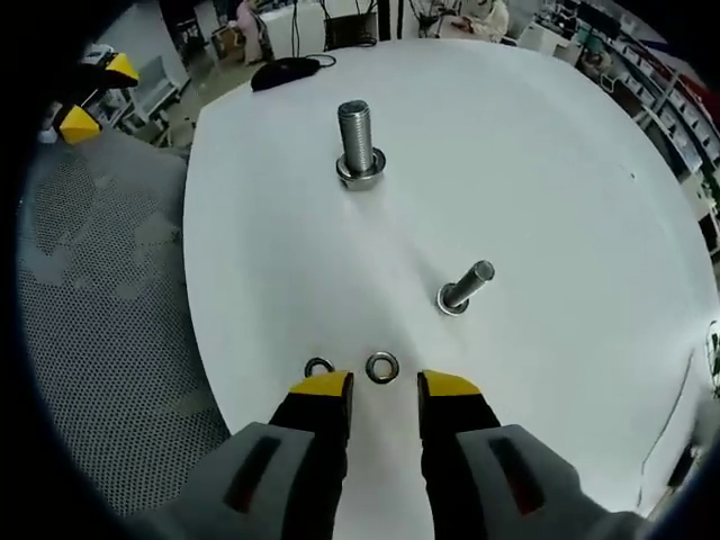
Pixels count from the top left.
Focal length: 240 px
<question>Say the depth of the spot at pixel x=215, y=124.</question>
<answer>approx. 23.8 centimetres</answer>
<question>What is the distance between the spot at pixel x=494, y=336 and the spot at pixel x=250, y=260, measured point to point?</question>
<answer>approx. 17.6 centimetres</answer>
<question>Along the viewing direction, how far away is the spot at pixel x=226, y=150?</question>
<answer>approx. 20.9 centimetres</answer>
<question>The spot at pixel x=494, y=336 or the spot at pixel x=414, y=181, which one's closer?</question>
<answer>the spot at pixel x=494, y=336</answer>
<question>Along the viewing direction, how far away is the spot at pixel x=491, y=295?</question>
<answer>approx. 14.2 centimetres</answer>
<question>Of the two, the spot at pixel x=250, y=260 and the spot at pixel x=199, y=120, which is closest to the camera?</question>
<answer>the spot at pixel x=250, y=260</answer>
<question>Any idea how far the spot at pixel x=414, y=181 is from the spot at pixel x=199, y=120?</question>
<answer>approx. 37.6 centimetres</answer>
